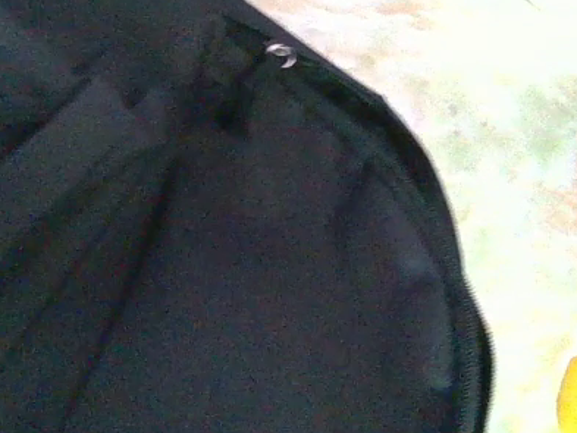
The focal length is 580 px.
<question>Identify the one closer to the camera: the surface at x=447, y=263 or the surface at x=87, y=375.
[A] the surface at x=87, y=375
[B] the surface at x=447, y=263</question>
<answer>[A] the surface at x=87, y=375</answer>
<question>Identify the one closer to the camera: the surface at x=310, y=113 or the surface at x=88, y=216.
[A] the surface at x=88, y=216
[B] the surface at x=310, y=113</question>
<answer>[A] the surface at x=88, y=216</answer>
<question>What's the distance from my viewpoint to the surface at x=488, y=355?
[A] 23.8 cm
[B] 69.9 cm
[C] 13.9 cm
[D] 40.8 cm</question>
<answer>[A] 23.8 cm</answer>
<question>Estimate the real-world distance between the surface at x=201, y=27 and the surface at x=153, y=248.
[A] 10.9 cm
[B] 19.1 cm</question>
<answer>[A] 10.9 cm</answer>
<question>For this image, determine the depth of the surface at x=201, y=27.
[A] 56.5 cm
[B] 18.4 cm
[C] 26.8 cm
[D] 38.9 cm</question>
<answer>[C] 26.8 cm</answer>
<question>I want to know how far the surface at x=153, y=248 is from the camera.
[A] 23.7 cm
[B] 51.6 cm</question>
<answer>[A] 23.7 cm</answer>
